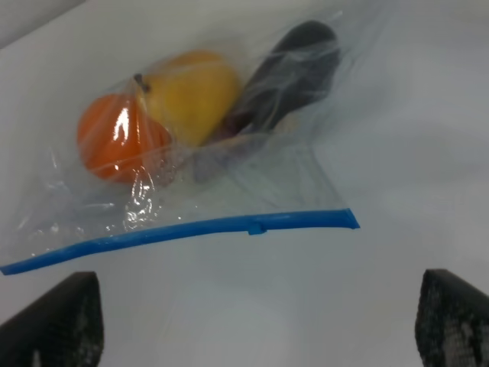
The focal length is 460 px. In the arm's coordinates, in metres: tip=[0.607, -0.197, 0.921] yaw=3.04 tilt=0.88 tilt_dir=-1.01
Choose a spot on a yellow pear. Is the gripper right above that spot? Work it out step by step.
Yellow pear: at (189, 95)
Spot straight below the gripper: (421, 303)
Offset right in the picture ≈ -0.124 m
Offset up in the picture ≈ 0.133 m
Picture right, in the arm's axes = (cos(yaw), sin(yaw)) = (cos(3.04), sin(3.04)) = (-0.995, 0.101)
Picture up, in the arm's axes = (-sin(yaw), cos(yaw)) = (-0.101, -0.995)
Move = offset right × picture right + offset up × picture up = -0.124 × (-0.995, 0.101) + 0.133 × (-0.101, -0.995) = (0.110, -0.145) m
New position = tip + move = (0.607, -0.197) + (0.110, -0.145) = (0.717, -0.342) m
Length of the move = √(0.110² + (-0.145)²) = 0.182 m
Lined up (within 0.02 m)? 0.182 ≥ 0.02, so no
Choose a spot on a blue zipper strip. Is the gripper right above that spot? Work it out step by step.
Blue zipper strip: at (255, 225)
Spot straight below the gripper: (421, 303)
Offset right in the picture ≈ -0.099 m
Offset up in the picture ≈ 0.049 m
Picture right, in the arm's axes = (cos(yaw), sin(yaw)) = (cos(3.04), sin(3.04)) = (-0.995, 0.101)
Picture up, in the arm's axes = (-sin(yaw), cos(yaw)) = (-0.101, -0.995)
Move = offset right × picture right + offset up × picture up = -0.099 × (-0.995, 0.101) + 0.049 × (-0.101, -0.995) = (0.094, -0.059) m
New position = tip + move = (0.607, -0.197) + (0.094, -0.059) = (0.701, -0.256) m
Length of the move = √(0.094² + (-0.059)²) = 0.111 m
Lined up (within 0.02 m)? 0.111 ≥ 0.02, so no
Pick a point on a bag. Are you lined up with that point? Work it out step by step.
Bag: at (195, 148)
Spot straight below the gripper: (421, 303)
Offset right in the picture ≈ -0.135 m
Offset up in the picture ≈ 0.105 m
Picture right, in the arm's axes = (cos(yaw), sin(yaw)) = (cos(3.04), sin(3.04)) = (-0.995, 0.101)
Picture up, in the arm's axes = (-sin(yaw), cos(yaw)) = (-0.101, -0.995)
Move = offset right × picture right + offset up × picture up = -0.135 × (-0.995, 0.101) + 0.105 × (-0.101, -0.995) = (0.124, -0.118) m
New position = tip + move = (0.607, -0.197) + (0.124, -0.118) = (0.731, -0.315) m
Length of the move = √(0.124² + (-0.118)²) = 0.171 m
Lined up (within 0.02 m)? 0.171 ≥ 0.02, so no
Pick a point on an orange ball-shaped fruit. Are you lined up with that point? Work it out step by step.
Orange ball-shaped fruit: at (119, 141)
Spot straight below the gripper: (421, 303)
Offset right in the picture ≈ -0.192 m
Offset up in the picture ≈ 0.115 m
Picture right, in the arm's axes = (cos(yaw), sin(yaw)) = (cos(3.04), sin(3.04)) = (-0.995, 0.101)
Picture up, in the arm's axes = (-sin(yaw), cos(yaw)) = (-0.101, -0.995)
Move = offset right × picture right + offset up × picture up = -0.192 × (-0.995, 0.101) + 0.115 × (-0.101, -0.995) = (0.179, -0.134) m
New position = tip + move = (0.607, -0.197) + (0.179, -0.134) = (0.786, -0.331) m
Length of the move = √(0.179² + (-0.134)²) = 0.224 m
Lined up (within 0.02 m)? 0.224 ≥ 0.02, so no
